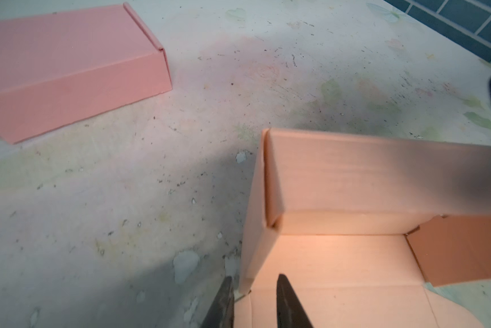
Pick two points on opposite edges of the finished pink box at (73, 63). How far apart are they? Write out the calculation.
Physical size ≈ 11.3 cm
Opposite edges: (66, 11), (82, 119)
Size in the image = √((82 - 66)² + (119 - 11)²) = 109 px
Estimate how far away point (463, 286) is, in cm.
16.1
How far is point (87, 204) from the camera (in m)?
0.15
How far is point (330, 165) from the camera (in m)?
0.07
